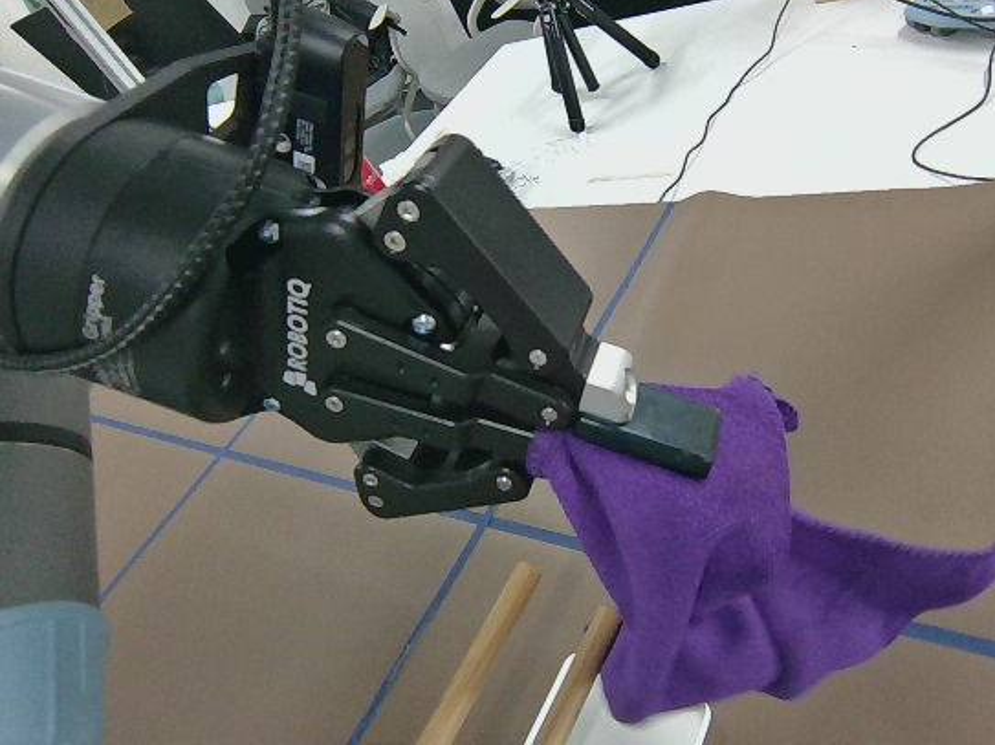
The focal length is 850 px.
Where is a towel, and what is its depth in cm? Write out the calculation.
Location: (733, 570)
Endpoints: (733, 379), (830, 676)
Size in pixels = √((830 - 733)² + (676 - 379)²) = 312 px
Physical size ≈ 8.6 cm
Depth = focal length · physical size / size in pixels = 850 · 8.6 / 312 = 23.4 cm
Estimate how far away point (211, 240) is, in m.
0.208
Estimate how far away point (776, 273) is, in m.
0.754
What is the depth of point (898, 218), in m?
0.736
